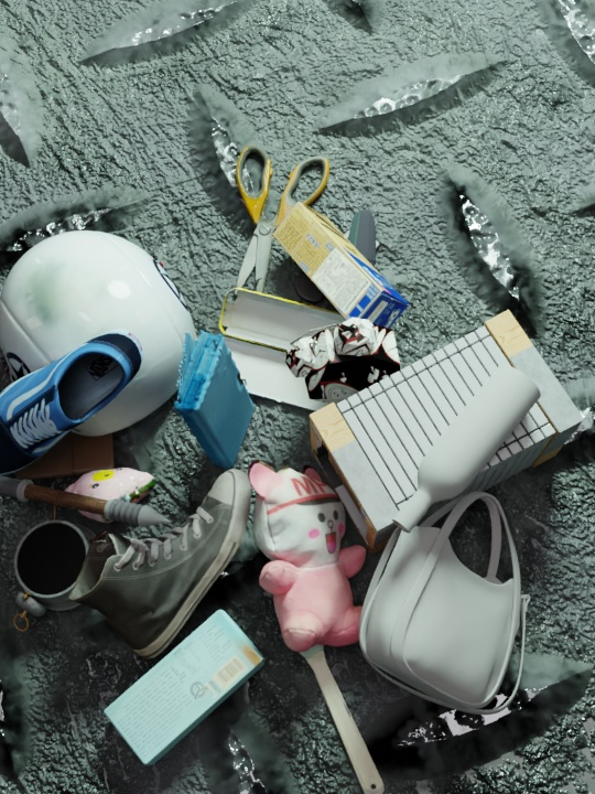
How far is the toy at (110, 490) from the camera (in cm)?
119.3
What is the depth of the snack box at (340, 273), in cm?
120.5
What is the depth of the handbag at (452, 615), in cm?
108.5
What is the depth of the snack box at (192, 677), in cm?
111.8
